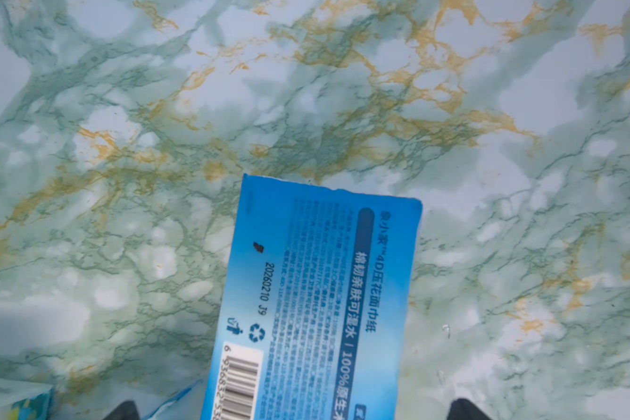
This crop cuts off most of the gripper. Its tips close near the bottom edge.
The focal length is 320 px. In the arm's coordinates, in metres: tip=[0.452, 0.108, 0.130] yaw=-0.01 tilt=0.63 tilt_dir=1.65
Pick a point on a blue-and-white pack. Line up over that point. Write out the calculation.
Blue-and-white pack: at (301, 396)
Where the gripper would land: (293, 378)
Gap right in the image ≈ 0.003 m
Gap up in the image ≈ -0.007 m
Image right, in the arm's axes = (cos(yaw), sin(yaw)) = (cos(-0.01), sin(-0.01)) = (1.000, -0.010)
Image up, in the arm's axes = (-sin(yaw), cos(yaw)) = (0.010, 1.000)
Move = gap right × image right + gap up × image up = 0.003 × (1.000, -0.010) + (-0.007) × (0.010, 1.000) = (0.003, -0.007) m
New position = tip + move = (0.452, 0.108) + (0.003, -0.007) = (0.455, 0.101) m
Distance to move = √(0.003² + (-0.007)²) = 0.008 m
Already lined up (within 0.02 m)? 0.008 < 0.02, so yes
